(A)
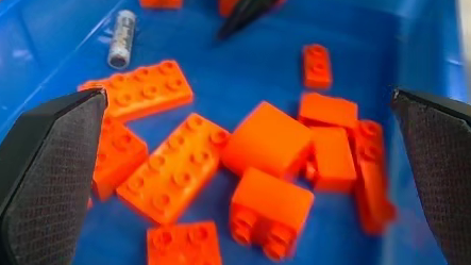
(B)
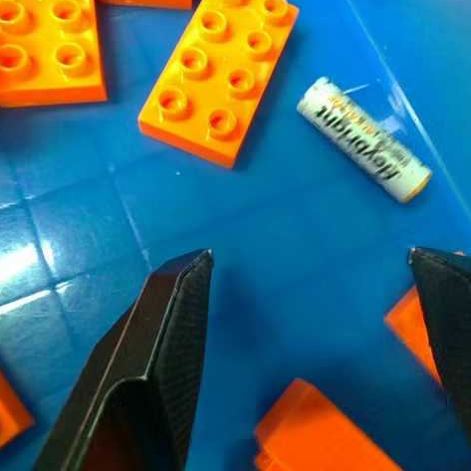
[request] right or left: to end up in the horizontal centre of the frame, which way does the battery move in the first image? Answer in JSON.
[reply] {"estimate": "right"}
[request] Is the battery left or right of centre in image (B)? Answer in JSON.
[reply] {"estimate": "right"}
